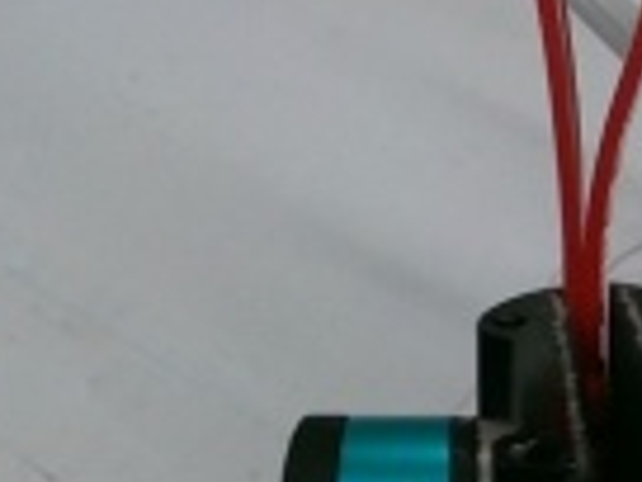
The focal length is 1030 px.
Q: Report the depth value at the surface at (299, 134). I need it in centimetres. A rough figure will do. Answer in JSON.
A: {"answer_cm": 29}
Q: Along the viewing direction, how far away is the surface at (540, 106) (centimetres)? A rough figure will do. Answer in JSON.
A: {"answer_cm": 27}
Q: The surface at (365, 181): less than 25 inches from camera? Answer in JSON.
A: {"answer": true}
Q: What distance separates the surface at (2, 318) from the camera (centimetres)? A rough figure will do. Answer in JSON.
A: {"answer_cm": 28}
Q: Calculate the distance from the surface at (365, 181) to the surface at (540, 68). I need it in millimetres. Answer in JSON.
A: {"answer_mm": 59}
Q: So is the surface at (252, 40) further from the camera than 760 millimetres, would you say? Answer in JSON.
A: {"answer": false}
